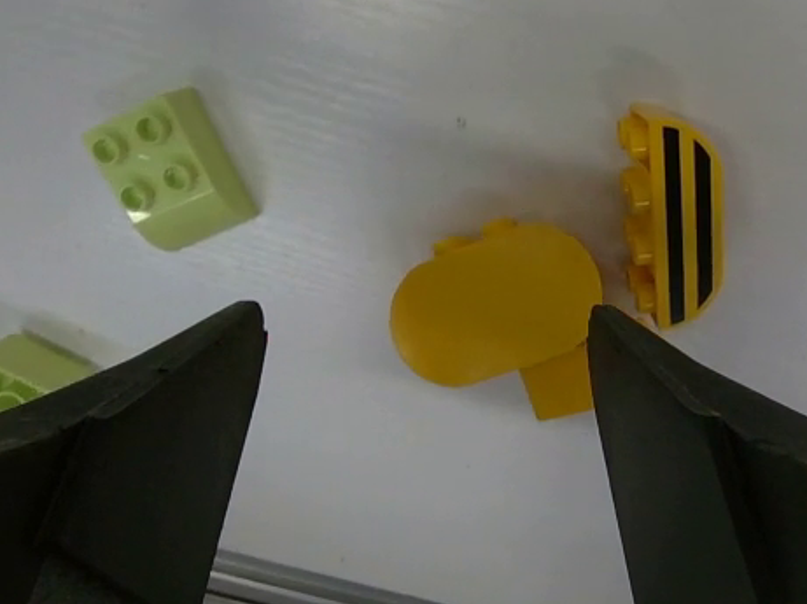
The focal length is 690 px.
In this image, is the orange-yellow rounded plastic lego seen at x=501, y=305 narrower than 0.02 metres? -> no
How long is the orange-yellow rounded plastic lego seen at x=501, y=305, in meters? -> 0.061
